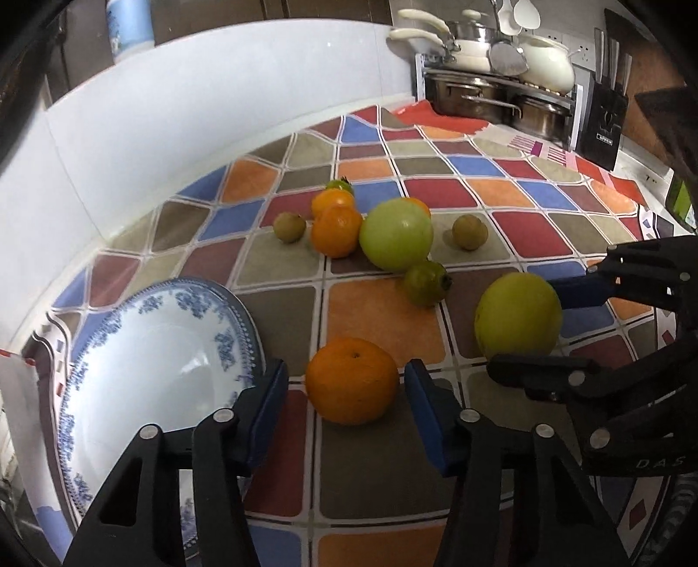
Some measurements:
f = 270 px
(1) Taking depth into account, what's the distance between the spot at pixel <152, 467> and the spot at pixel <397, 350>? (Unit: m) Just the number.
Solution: 0.130
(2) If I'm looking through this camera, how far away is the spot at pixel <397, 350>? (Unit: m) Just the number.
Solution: 0.147
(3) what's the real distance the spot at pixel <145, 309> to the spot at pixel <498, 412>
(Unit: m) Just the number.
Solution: 0.267
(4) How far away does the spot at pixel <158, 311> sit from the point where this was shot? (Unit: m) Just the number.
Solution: 0.182
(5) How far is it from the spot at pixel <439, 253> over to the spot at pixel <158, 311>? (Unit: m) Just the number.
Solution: 0.231
